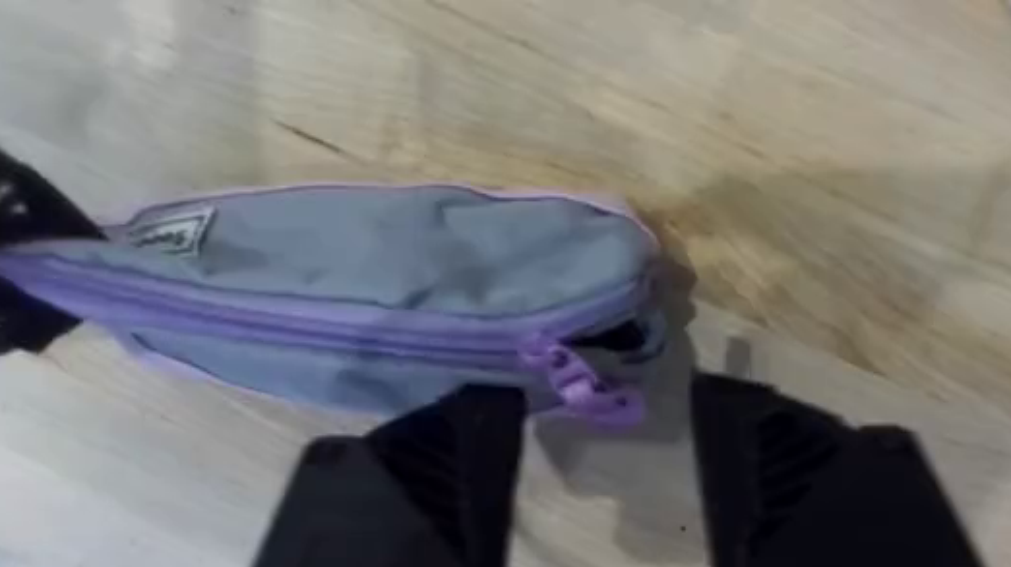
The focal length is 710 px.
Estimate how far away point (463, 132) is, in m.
0.271
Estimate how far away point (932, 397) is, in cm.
25.7
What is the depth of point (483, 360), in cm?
18.5
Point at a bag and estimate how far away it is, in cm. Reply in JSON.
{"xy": [351, 297], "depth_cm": 18.5}
